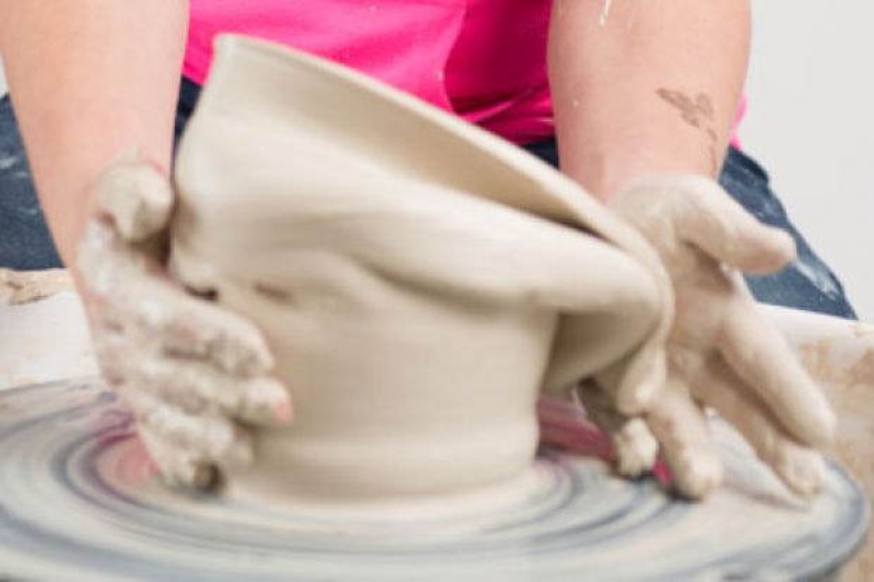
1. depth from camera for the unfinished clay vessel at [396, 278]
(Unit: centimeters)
About 98.6 cm
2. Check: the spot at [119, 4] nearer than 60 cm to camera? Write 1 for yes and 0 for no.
0
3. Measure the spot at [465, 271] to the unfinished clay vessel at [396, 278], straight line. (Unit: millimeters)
About 31 mm
